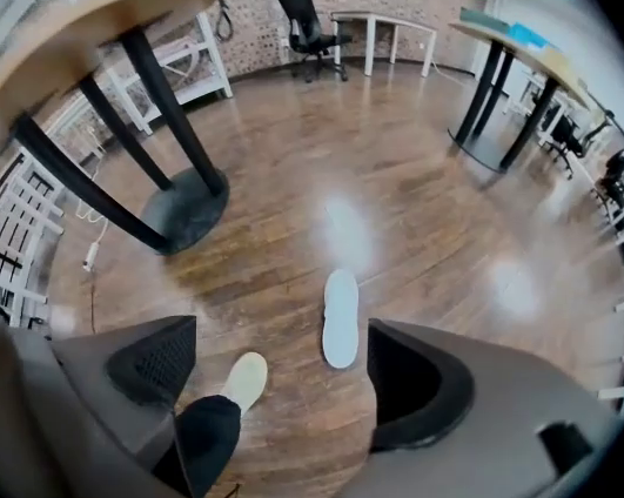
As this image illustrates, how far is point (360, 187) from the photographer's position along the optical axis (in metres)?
0.815

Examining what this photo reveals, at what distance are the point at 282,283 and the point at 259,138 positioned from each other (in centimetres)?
95.6

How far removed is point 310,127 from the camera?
3.392 feet

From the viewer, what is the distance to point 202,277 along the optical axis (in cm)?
62.3

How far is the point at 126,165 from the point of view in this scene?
98.5cm

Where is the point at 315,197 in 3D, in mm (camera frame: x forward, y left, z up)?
(784, -19, 231)

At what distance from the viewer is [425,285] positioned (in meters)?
0.631

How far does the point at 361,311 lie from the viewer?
0.595m

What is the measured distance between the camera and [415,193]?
80.8cm

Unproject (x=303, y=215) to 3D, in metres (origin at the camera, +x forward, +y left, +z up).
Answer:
(0.745, 0.034, 0.143)

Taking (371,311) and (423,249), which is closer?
(371,311)

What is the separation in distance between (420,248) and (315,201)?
0.485m

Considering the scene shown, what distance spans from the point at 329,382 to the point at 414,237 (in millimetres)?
627

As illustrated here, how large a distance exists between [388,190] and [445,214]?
306mm

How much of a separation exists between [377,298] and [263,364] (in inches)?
17.24

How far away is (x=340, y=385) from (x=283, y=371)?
0.606 feet

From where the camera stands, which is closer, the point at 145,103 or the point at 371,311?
the point at 371,311

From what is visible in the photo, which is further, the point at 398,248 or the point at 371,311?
the point at 398,248

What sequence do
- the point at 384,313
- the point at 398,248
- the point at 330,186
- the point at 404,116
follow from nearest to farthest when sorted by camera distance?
the point at 384,313 < the point at 398,248 < the point at 330,186 < the point at 404,116

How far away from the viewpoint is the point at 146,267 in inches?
24.63

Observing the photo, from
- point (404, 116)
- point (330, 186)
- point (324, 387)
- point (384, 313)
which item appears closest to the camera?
point (324, 387)

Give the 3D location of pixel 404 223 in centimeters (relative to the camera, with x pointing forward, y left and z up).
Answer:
(73.7, -40.4, 10.4)

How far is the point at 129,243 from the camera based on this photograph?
0.669 metres
